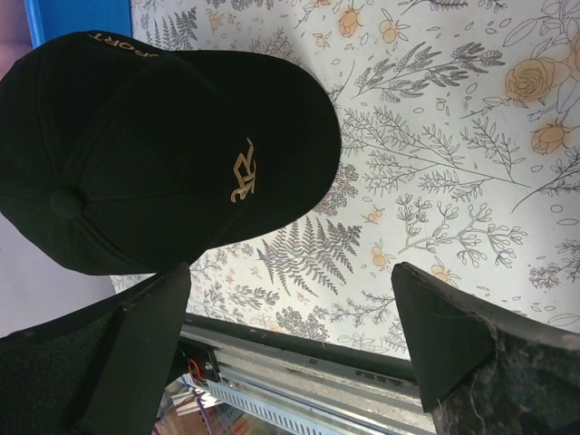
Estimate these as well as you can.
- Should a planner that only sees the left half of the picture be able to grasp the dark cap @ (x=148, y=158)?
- Yes
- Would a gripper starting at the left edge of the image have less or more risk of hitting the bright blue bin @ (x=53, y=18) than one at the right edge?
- More
